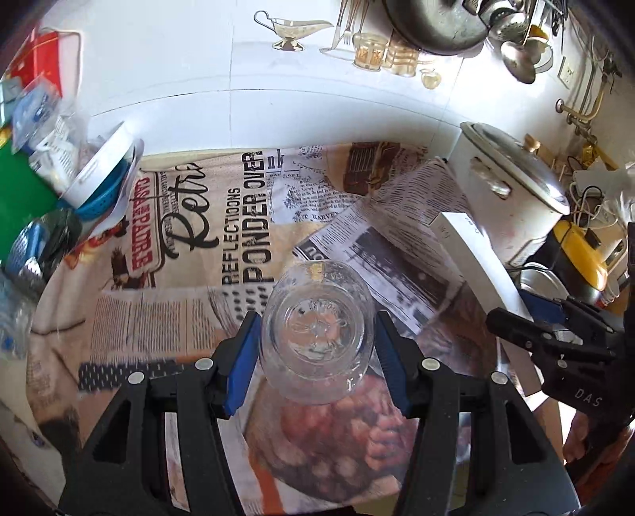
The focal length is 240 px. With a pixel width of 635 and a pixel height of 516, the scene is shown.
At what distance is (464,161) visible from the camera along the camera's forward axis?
0.315 metres

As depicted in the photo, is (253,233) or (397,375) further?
(253,233)

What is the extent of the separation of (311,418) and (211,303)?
0.177 m

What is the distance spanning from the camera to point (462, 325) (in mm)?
293

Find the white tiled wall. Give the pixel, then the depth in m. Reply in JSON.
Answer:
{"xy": [278, 107], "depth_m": 0.383}

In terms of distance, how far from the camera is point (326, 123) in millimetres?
420

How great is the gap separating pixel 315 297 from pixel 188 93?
0.441 meters

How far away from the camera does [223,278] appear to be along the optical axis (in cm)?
30.0

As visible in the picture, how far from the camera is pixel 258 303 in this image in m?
0.288

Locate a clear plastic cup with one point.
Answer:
(317,334)

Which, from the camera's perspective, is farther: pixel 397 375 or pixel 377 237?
pixel 377 237

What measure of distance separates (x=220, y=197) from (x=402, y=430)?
1.460 ft

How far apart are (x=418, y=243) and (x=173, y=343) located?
0.362m

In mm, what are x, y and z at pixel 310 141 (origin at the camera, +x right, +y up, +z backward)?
(-14, 226, -445)

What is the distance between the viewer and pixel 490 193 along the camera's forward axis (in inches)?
11.13

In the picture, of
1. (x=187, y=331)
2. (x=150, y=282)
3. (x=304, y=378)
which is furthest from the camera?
(x=150, y=282)

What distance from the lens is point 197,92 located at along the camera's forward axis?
326mm

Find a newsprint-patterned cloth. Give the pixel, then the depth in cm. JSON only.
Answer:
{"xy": [190, 246], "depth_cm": 32.3}

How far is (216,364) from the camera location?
0.242 ft

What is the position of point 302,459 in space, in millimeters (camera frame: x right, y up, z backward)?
(-16, -205, -182)
